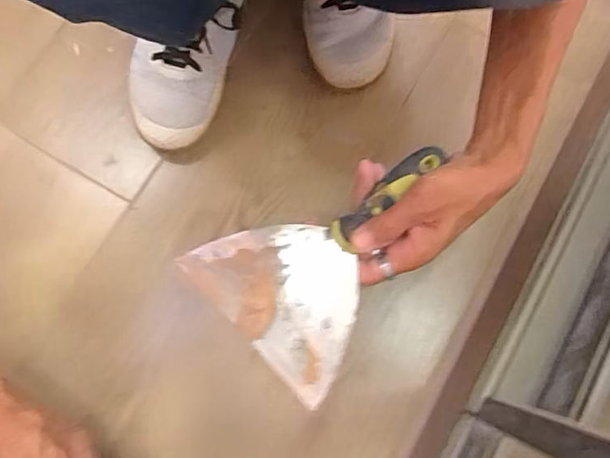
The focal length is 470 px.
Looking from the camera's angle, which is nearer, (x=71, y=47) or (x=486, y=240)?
(x=486, y=240)

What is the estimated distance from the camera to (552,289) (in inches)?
15.28

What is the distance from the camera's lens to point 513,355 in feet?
1.25

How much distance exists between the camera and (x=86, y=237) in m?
0.52

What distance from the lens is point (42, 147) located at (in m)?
0.54

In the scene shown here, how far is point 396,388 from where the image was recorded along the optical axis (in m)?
0.48

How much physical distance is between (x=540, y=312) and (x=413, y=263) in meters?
0.13

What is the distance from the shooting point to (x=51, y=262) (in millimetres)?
514

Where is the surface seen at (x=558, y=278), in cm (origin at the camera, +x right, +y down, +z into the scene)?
(21.7, 4.2, 39.1)

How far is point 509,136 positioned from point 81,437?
16.33 inches

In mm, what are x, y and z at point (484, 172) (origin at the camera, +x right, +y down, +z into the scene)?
(131, -41, 337)

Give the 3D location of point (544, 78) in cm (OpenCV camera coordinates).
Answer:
(17.3, -10.9, 33.1)

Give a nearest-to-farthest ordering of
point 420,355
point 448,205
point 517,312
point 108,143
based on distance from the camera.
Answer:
1. point 448,205
2. point 517,312
3. point 420,355
4. point 108,143

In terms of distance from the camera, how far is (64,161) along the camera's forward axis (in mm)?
539

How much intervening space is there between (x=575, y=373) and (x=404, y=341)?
0.17 metres

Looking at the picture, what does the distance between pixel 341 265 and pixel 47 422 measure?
0.26m

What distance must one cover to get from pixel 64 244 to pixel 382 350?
360mm

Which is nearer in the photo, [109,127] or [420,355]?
[420,355]

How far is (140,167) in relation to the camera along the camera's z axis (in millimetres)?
537

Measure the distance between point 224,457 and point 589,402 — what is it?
336 mm

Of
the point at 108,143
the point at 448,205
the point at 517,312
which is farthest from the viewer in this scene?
the point at 108,143

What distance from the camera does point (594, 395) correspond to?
310 millimetres

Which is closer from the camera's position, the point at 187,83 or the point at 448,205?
the point at 448,205
